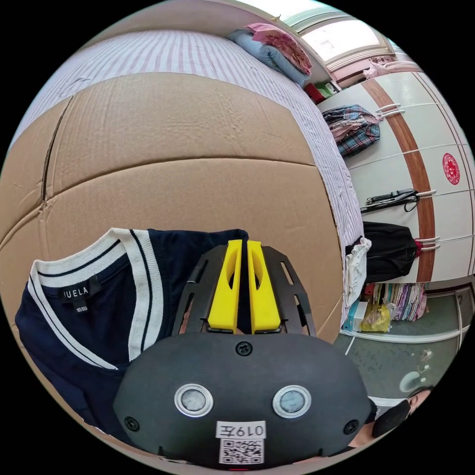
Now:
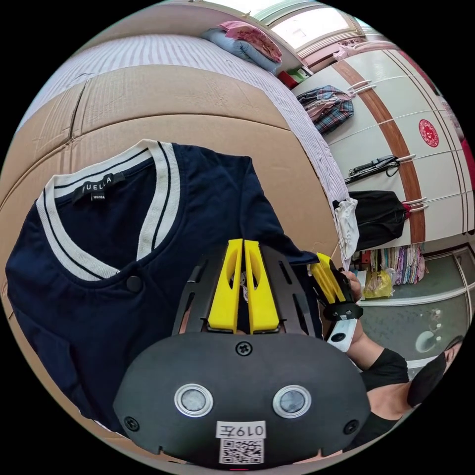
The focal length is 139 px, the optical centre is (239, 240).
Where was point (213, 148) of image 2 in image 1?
[210, 221]
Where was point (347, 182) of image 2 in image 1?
[363, 212]
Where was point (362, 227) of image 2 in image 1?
[371, 260]
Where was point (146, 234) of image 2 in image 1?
[134, 344]
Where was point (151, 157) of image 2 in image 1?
[125, 254]
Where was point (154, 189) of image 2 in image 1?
[135, 299]
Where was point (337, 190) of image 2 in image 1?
[352, 230]
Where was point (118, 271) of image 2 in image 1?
[116, 368]
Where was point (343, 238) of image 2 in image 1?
[348, 287]
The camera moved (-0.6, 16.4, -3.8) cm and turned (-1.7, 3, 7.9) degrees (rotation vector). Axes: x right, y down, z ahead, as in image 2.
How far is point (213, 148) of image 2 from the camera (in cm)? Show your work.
In image 1: (210, 221)
Lens distortion: too large to triangulate
Depth: about 25.1 cm
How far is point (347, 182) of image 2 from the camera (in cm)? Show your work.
In image 1: (363, 212)
Lens distortion: too large to triangulate
Depth: about 154.2 cm
